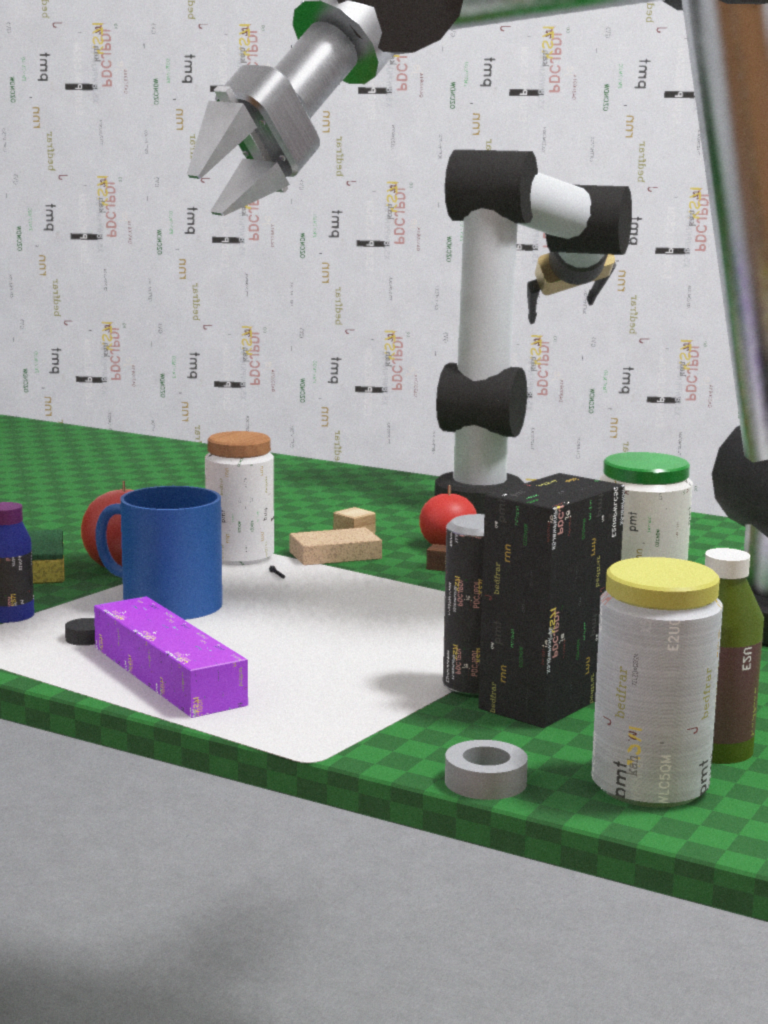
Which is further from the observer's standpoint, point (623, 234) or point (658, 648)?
point (623, 234)

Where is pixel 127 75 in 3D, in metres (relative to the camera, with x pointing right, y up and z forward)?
(-0.620, 1.056, 3.761)

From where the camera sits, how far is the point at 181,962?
2588 mm

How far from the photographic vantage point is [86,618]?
1.324m

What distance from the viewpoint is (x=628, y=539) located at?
146.3 centimetres

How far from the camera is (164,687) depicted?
1179 mm

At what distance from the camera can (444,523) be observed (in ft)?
5.151

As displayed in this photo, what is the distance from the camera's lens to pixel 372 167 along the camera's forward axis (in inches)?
147.35

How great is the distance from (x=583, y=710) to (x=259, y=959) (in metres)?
1.588

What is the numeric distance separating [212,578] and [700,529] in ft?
1.925

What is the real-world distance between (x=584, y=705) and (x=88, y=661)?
0.401 metres

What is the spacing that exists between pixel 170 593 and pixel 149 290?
263.7cm

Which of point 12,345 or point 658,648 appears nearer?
point 658,648

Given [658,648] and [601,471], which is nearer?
[658,648]

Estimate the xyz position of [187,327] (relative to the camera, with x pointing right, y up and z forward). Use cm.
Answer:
(-49.2, 46.2, 389.7)

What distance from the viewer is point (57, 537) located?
59.56 inches

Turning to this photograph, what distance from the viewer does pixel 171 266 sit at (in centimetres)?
386.4
